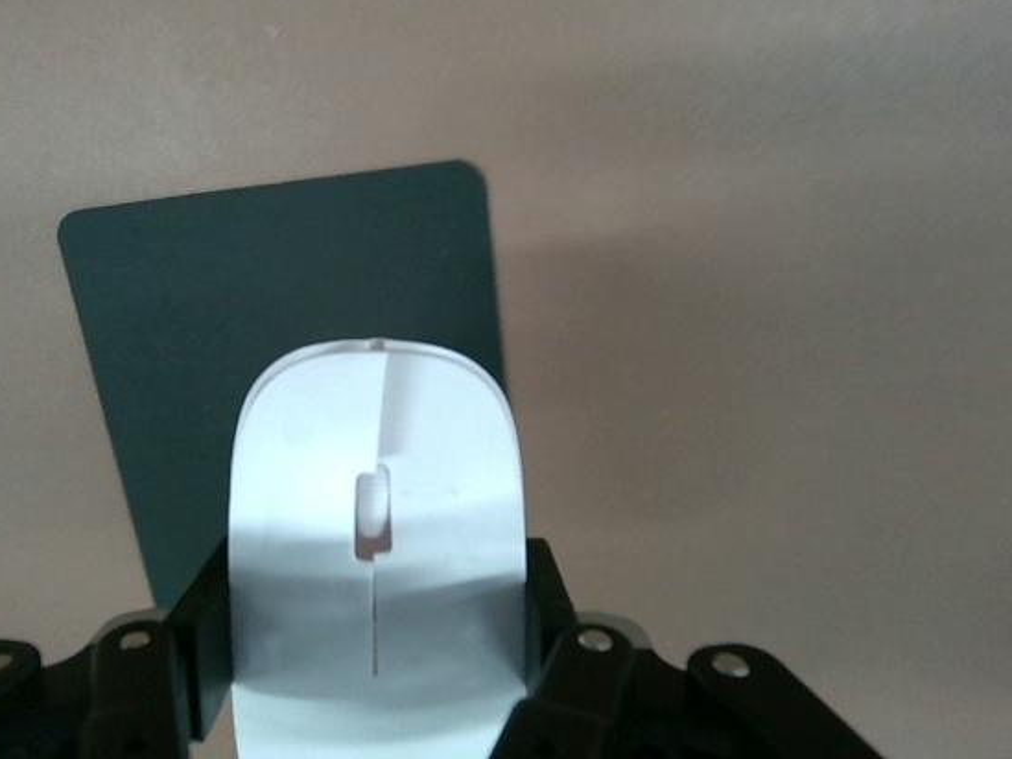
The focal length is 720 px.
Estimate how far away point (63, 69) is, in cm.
25.5
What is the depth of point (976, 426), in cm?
27.8
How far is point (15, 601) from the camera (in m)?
0.32
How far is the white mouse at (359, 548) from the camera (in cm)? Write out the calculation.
True size ≈ 5.5 cm
Edges: (229, 548), (524, 548)
Apparent size = 524 - 229 = 295 px
Depth = focal length × true size / apparent size = 720 × 5.5 / 295 = 13.4 cm
